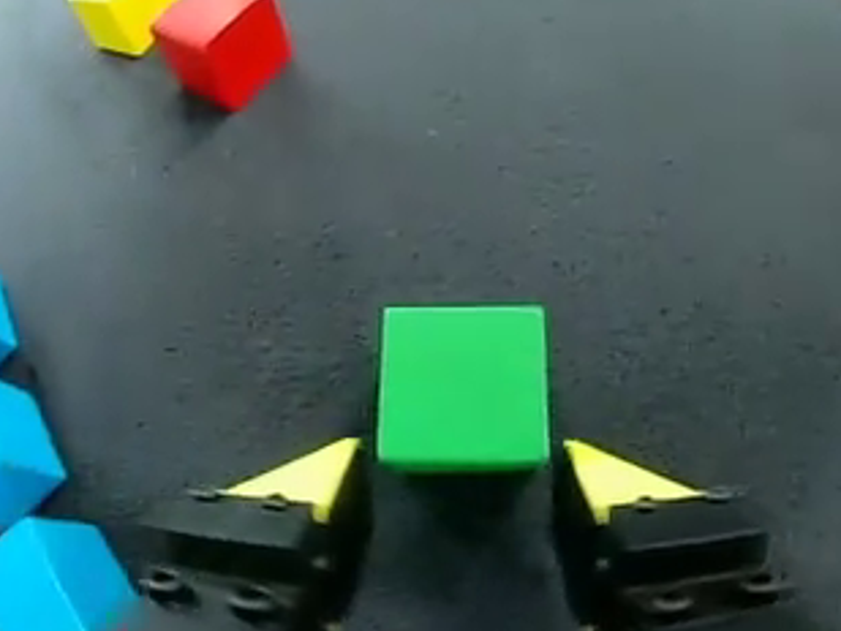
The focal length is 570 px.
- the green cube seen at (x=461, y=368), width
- 1.2 in
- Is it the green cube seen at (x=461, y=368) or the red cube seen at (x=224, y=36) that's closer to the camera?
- the green cube
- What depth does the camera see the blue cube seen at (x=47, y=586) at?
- 3.2 in
